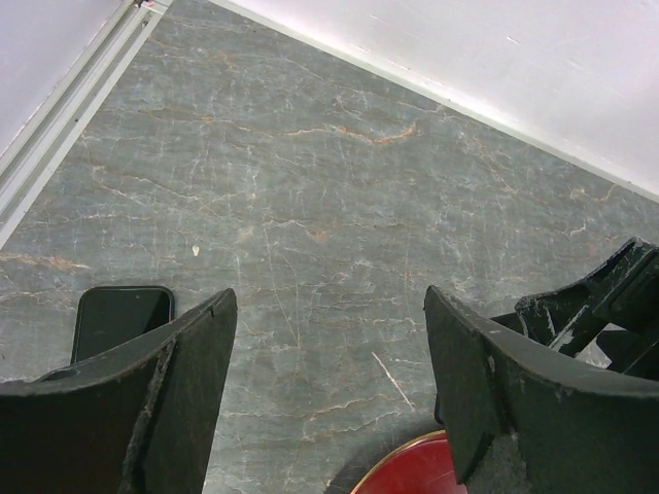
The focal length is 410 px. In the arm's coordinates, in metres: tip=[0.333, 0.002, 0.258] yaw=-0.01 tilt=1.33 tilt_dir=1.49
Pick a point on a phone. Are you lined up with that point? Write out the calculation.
Phone: pixel (115, 314)
Going straight down, the gripper lands at: (255, 382)
Error right in the image ≈ -0.123 m
Error up in the image ≈ 0.048 m
Image right, in the arm's axes = (cos(yaw), sin(yaw)) = (cos(-0.01), sin(-0.01)) = (1.000, -0.010)
Image up, in the arm's axes = (-sin(yaw), cos(yaw)) = (0.010, 1.000)
Move = error right × image right + error up × image up = -0.123 × (1.000, -0.010) + 0.048 × (0.010, 1.000) = (-0.123, 0.049) m
New position = tip + move = (0.333, 0.002) + (-0.123, 0.049) = (0.210, 0.051) m
Length of the move = √((-0.123)² + 0.049²) = 0.132 m
Lined up (within 0.02 m)? 0.132 ≥ 0.02, so no
